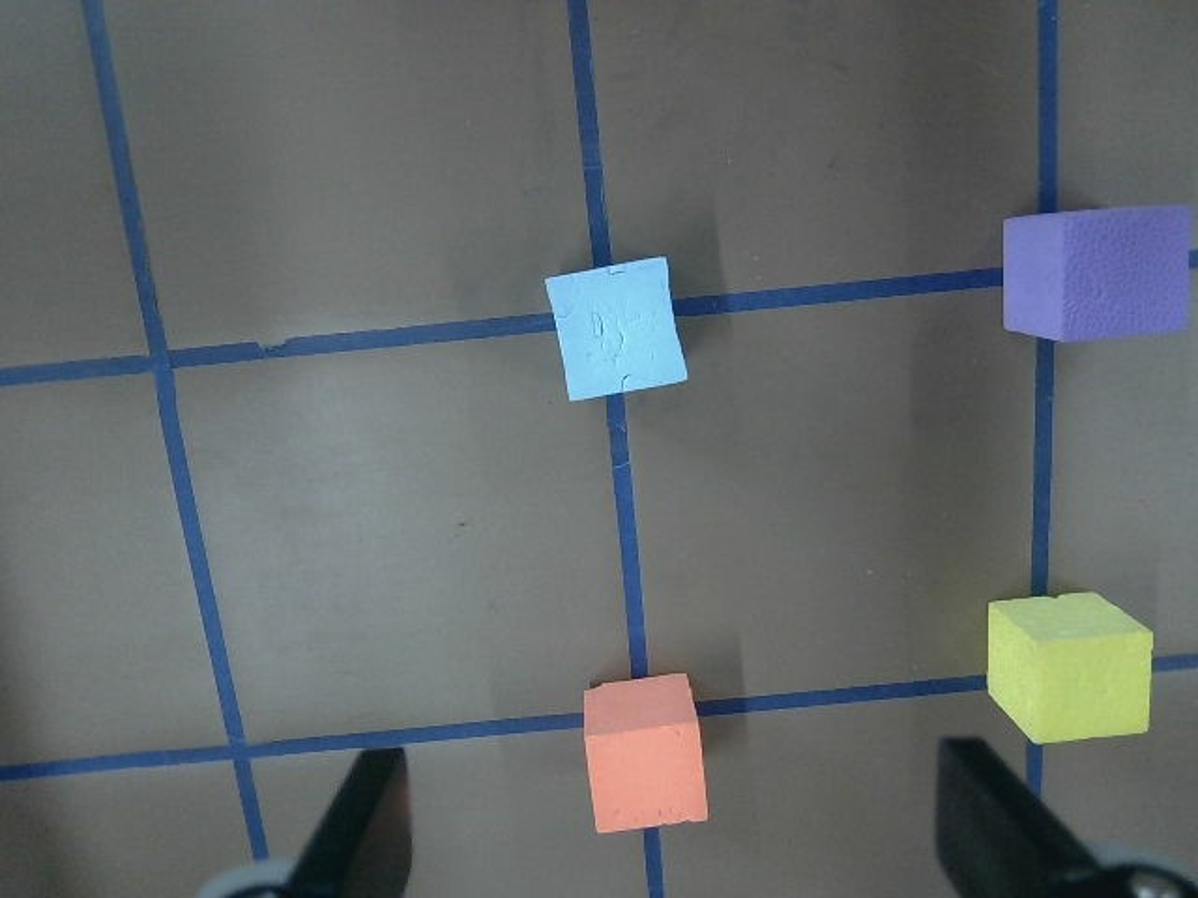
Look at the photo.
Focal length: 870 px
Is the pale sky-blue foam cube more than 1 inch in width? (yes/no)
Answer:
yes
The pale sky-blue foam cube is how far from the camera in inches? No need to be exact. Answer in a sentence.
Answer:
Seen from the camera, the pale sky-blue foam cube lies at a depth of 16 inches.
